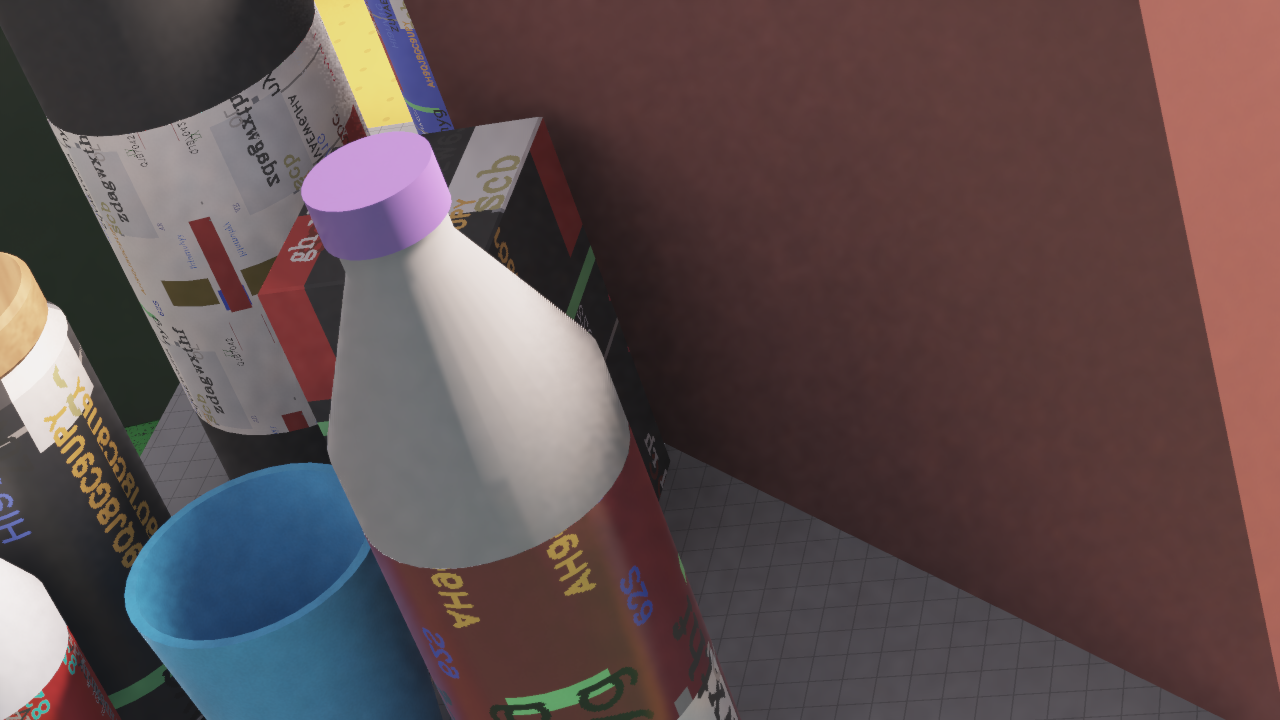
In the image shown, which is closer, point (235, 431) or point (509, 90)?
point (509, 90)

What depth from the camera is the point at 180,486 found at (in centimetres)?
86.1

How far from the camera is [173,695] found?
0.74 metres

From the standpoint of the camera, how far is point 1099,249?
562 mm

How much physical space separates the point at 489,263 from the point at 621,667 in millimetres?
103

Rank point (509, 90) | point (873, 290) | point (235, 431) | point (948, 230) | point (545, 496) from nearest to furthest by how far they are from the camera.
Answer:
point (545, 496)
point (948, 230)
point (873, 290)
point (509, 90)
point (235, 431)

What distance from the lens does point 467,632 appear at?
58.3cm

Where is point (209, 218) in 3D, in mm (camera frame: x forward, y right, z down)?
(748, -128, -42)

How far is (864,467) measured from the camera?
708 millimetres

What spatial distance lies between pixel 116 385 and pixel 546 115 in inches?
78.07

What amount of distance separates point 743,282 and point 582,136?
65 millimetres

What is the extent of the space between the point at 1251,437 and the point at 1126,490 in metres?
0.05

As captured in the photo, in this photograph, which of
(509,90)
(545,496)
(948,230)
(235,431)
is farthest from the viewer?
(235,431)

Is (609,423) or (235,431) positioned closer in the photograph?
(609,423)

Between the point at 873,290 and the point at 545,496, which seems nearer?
the point at 545,496

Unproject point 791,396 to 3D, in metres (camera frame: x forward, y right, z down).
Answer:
(0.716, 0.043, 0.010)

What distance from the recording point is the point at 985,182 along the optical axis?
58.0 cm

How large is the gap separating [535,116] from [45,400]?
16.2 centimetres

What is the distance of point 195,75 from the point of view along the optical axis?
72.3cm

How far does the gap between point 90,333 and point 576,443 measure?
6.922 feet

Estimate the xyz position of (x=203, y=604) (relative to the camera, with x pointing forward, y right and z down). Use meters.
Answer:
(0.692, -0.120, 0.067)

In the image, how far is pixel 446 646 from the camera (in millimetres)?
591

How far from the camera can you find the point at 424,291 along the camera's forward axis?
0.55 meters
